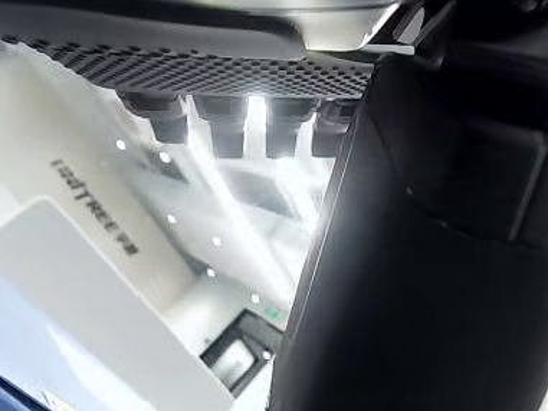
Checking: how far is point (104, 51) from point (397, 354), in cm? 6.3cm
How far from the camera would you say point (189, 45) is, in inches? 2.7in
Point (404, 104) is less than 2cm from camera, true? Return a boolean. False
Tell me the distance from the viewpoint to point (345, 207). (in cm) 5.1cm
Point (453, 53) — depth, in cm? 4.7cm
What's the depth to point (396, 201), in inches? 1.8in
